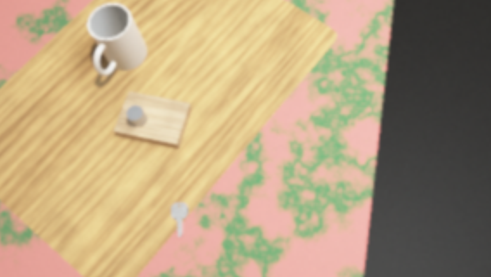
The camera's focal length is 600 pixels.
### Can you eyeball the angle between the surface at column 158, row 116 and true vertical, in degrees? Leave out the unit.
90

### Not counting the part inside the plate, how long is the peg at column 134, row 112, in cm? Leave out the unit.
2.8

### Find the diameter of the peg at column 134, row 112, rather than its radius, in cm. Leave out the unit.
2.6

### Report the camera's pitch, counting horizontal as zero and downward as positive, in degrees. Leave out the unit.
67

